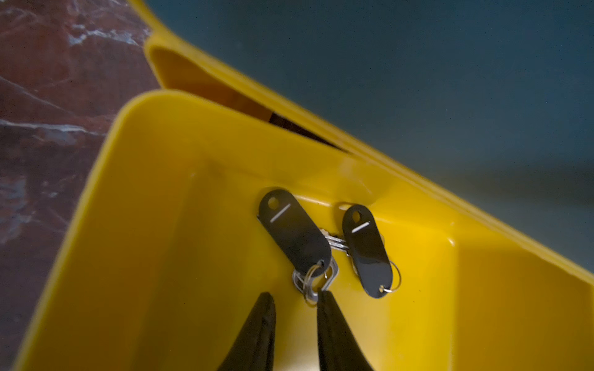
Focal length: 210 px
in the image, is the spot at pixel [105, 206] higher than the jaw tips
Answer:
Yes.
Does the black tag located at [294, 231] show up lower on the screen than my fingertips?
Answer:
No.
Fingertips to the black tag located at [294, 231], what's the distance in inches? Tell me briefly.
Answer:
1.2 inches in a straight line.
